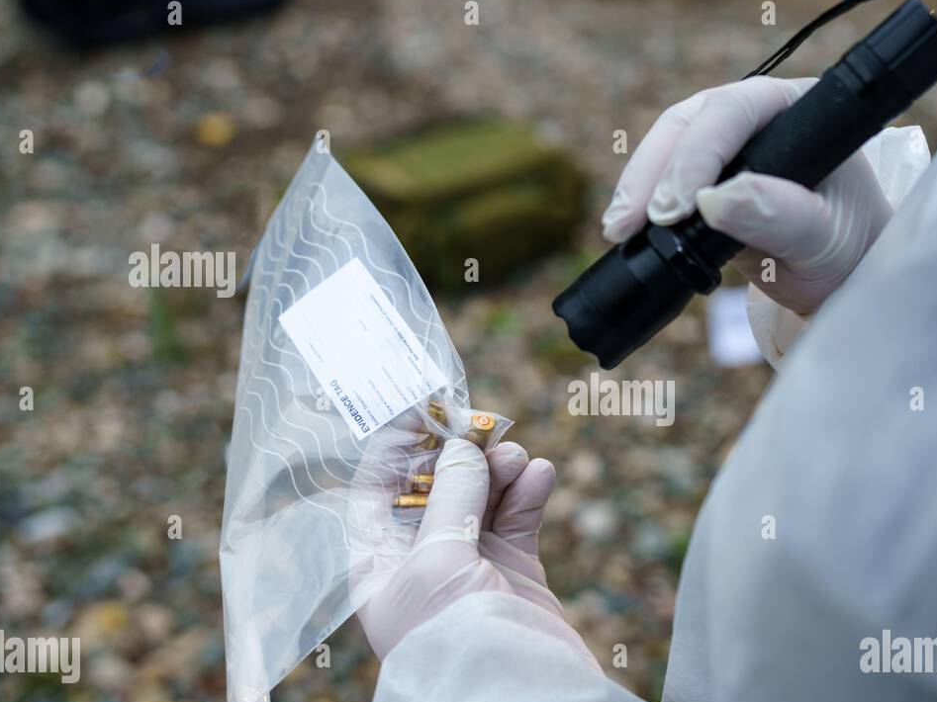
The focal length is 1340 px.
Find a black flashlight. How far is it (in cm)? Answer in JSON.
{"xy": [775, 149], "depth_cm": 54.7}
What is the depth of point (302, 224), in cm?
63.2
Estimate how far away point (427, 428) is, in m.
0.63
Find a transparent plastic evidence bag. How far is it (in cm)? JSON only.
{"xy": [324, 435], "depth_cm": 61.4}
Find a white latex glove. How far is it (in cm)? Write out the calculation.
Position in the image: (750, 197)
Endpoints: (642, 140), (866, 248)
Apparent size = √((866 − 642)² + (248 − 140)²) = 249 px
Real size ≈ 10.7 cm
Depth = focal length × real size ÷ apparent size = 1340 × 10.7 ÷ 249 = 57.6 cm
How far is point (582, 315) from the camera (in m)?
0.55
